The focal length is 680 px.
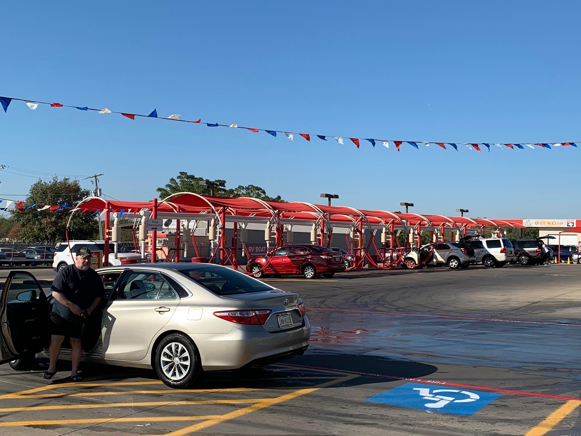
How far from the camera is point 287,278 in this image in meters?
29.5

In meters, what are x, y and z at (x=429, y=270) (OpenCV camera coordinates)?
(7.60, 2.86, 37.16)

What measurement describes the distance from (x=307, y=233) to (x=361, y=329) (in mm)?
39953

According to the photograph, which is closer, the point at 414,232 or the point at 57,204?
the point at 414,232

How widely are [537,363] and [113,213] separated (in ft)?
114

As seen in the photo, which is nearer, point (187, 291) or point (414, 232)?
point (187, 291)

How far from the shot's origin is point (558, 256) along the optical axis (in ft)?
175

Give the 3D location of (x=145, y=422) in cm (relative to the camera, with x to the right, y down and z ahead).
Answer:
(-135, 190, 643)

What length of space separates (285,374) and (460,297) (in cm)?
1296

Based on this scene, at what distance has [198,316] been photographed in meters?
7.65

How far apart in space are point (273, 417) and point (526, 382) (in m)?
3.35

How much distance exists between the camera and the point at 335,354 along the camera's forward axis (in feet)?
33.2

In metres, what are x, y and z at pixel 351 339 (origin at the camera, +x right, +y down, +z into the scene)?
(1.05, 2.08, 11.70)

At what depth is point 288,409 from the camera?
22.5ft

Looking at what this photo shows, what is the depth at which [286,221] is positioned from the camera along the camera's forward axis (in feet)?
131

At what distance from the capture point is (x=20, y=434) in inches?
239

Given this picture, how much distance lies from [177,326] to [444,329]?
22.7 ft

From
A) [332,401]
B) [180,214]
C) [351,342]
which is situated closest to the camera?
[332,401]

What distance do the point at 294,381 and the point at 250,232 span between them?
4113cm

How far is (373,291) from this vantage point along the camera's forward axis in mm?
22655

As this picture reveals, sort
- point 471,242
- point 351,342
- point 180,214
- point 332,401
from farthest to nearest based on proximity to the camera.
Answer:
point 471,242 → point 180,214 → point 351,342 → point 332,401

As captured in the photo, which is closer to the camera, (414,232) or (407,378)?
(407,378)

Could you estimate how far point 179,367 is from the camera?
7759mm
